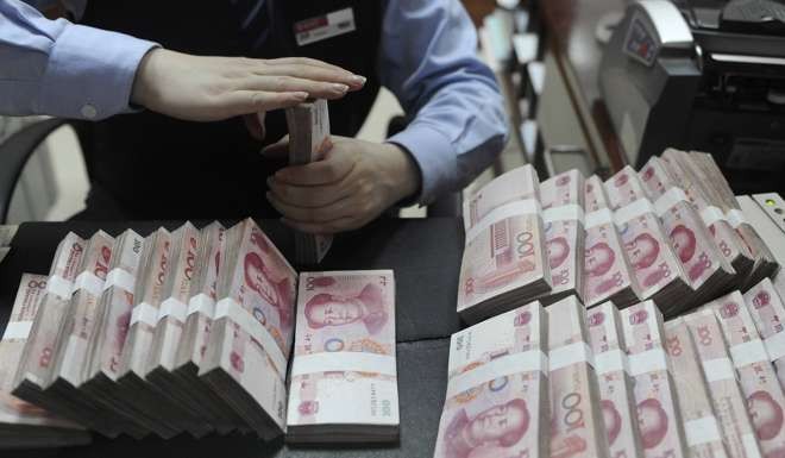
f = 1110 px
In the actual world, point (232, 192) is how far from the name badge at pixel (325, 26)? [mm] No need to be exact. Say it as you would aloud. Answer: One hundred seventy-six millimetres
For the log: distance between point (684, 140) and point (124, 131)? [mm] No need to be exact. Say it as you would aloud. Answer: Four hundred seventy-six millimetres
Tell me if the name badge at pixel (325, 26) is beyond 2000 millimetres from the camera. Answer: No
